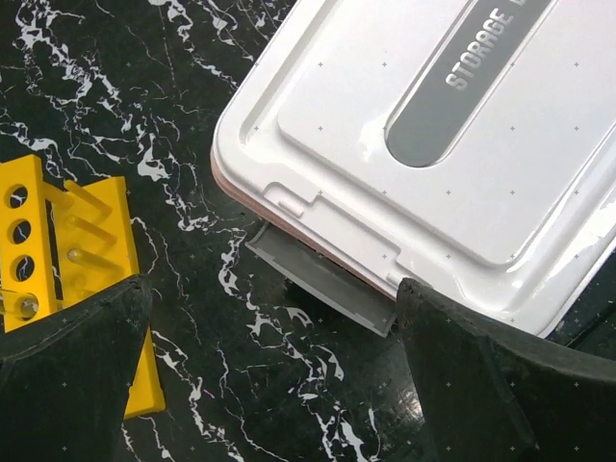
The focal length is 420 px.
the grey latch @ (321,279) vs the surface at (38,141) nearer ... The grey latch @ (321,279).
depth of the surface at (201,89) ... 451 millimetres.
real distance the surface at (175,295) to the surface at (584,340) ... 361 millimetres.
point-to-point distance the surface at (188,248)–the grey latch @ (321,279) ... 195 millimetres.
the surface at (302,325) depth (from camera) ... 377 millimetres.
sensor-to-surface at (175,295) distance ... 392 millimetres.
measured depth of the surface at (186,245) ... 404 millimetres.
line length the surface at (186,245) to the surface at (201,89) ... 177 millimetres.
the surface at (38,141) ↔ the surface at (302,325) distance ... 362 millimetres.
